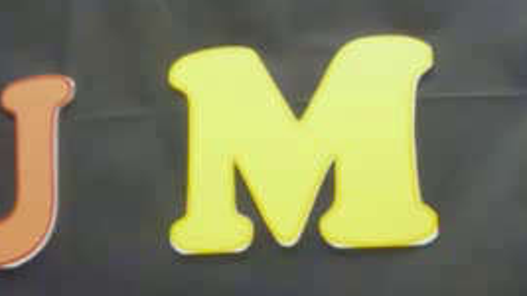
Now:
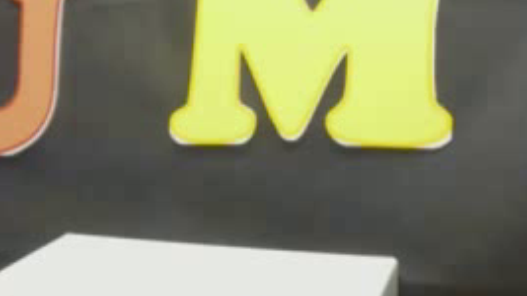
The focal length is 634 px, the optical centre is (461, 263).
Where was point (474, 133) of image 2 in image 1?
[458, 226]
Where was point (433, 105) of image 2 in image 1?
[418, 204]
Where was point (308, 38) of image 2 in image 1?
[297, 147]
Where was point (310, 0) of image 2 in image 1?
[296, 111]
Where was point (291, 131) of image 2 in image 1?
[287, 237]
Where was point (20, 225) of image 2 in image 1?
out of view
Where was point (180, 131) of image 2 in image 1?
[181, 241]
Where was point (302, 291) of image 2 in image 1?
out of view
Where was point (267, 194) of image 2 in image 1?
out of view
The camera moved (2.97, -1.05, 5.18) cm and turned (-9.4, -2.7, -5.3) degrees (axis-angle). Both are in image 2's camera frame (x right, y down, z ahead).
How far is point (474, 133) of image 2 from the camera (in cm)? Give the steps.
In image 1: (458, 226)
Lens distortion: too large to triangulate
Depth ≈ 74.8 cm
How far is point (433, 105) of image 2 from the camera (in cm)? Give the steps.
In image 1: (418, 204)
Lens distortion: too large to triangulate
Depth ≈ 74.2 cm
